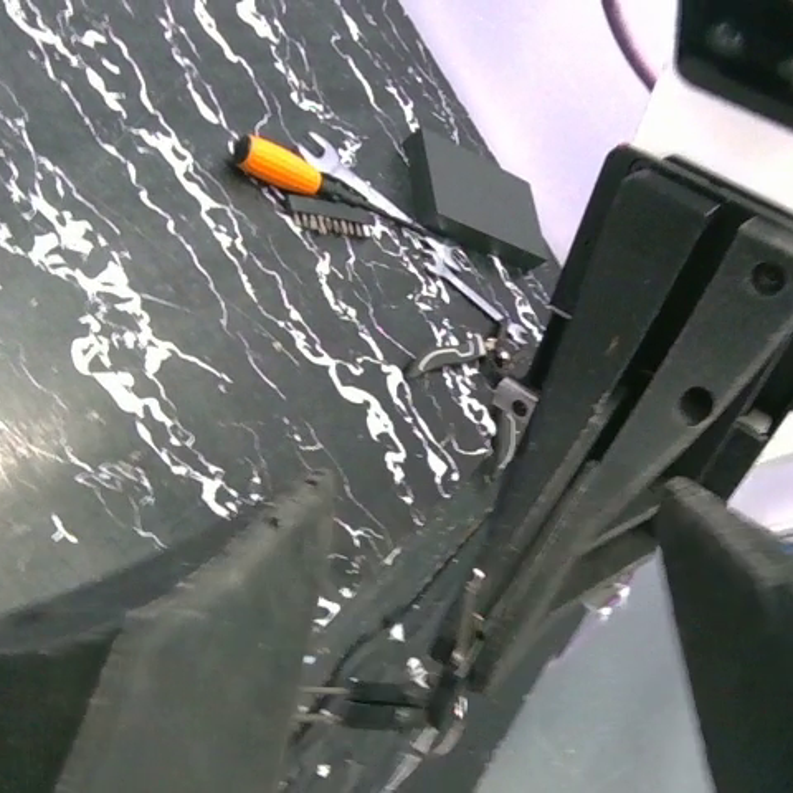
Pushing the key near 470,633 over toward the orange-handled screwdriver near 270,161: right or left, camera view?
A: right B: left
B

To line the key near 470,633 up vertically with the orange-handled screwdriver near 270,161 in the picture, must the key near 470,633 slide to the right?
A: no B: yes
A

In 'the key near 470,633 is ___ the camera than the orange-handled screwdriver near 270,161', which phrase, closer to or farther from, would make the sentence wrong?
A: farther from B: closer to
A

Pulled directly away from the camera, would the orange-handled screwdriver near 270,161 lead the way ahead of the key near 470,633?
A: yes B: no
A

